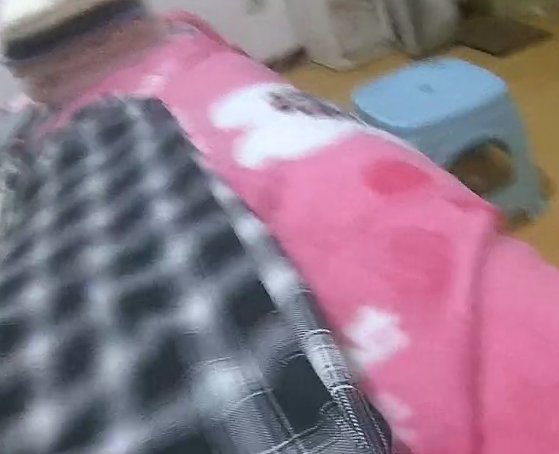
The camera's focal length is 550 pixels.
Between point (307, 282) and point (226, 446), the one that lies farther from the camera is point (307, 282).
Between point (262, 59) and point (19, 20), the one that lies farther from the camera is point (262, 59).
Between point (109, 216) and point (416, 334), the one that lies farther from the camera is point (109, 216).
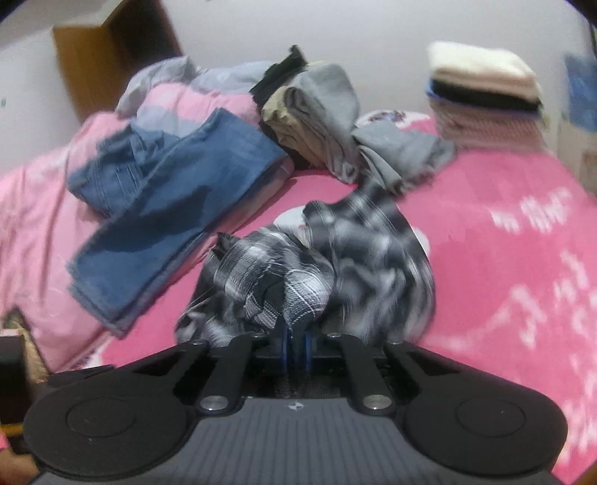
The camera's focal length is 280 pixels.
Between point (379, 358) and point (87, 252), the one that lies farther from the camera is point (87, 252).
Between point (126, 57) and point (457, 206), the one that lies farther from the camera is point (126, 57).
Between point (163, 268) and point (383, 216), the one that lies farther from the camera is point (163, 268).
